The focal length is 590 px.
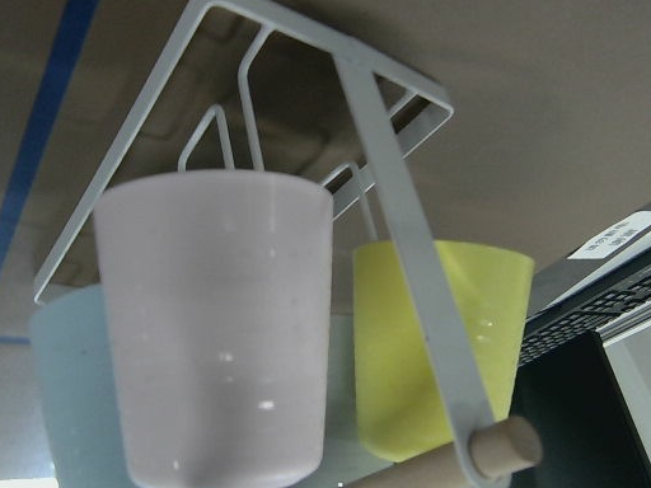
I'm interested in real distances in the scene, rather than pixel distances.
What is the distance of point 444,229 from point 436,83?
12.7cm

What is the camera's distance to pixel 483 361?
0.226 metres

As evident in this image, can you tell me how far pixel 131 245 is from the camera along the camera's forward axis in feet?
0.541

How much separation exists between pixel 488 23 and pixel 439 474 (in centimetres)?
20.0

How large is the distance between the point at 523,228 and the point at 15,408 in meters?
0.379

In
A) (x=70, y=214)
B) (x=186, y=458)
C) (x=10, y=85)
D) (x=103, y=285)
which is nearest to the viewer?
(x=186, y=458)

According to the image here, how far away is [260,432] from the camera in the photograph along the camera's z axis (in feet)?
0.524

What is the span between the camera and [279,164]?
296mm

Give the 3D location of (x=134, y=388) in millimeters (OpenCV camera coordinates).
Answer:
(-55, 42, 166)

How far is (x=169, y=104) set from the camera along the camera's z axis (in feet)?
0.825

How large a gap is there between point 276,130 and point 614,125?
0.216 meters

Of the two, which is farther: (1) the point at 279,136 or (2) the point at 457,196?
(2) the point at 457,196

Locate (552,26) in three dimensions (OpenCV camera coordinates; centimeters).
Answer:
(10.8, -10.4, 28.6)

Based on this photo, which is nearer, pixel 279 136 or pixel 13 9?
pixel 13 9

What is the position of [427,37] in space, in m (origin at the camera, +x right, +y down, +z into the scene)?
(0.046, -0.093, 0.268)

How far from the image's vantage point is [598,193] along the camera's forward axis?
42.1 cm

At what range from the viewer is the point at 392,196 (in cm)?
20.2

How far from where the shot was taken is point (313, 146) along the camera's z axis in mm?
295

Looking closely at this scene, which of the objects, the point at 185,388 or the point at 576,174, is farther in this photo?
the point at 576,174

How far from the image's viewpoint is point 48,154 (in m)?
0.250

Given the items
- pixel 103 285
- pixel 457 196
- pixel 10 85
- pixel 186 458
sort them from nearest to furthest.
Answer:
1. pixel 186 458
2. pixel 103 285
3. pixel 10 85
4. pixel 457 196

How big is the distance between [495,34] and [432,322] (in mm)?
164

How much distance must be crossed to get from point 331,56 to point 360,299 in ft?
0.349
